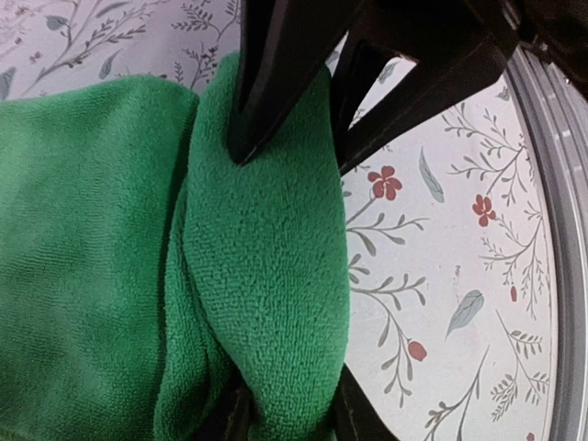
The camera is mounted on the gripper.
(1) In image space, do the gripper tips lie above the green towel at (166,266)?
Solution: no
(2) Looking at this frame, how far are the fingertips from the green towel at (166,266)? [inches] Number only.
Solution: 2.2
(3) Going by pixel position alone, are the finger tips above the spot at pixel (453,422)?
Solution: yes
